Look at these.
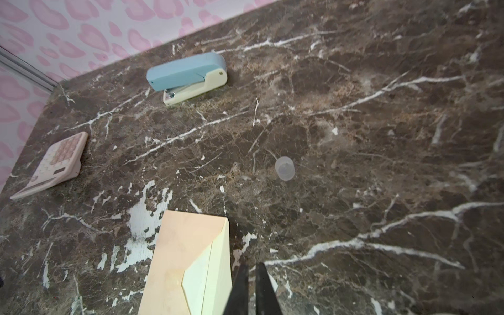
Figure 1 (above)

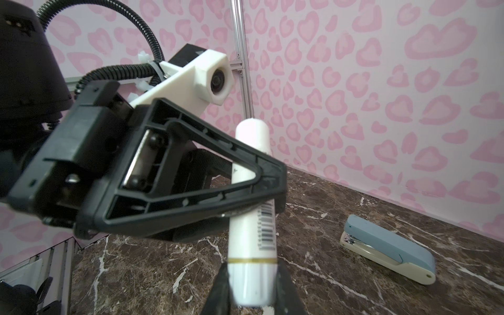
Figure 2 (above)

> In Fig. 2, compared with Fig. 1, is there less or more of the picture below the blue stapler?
Less.
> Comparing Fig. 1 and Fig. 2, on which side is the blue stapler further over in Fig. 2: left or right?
Right.
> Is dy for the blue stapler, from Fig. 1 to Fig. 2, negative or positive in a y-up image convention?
Negative.
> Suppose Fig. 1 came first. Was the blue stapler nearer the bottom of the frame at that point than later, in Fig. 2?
No.
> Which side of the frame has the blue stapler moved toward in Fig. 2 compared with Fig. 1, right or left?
Right.
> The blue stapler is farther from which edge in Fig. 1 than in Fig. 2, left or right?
Right.
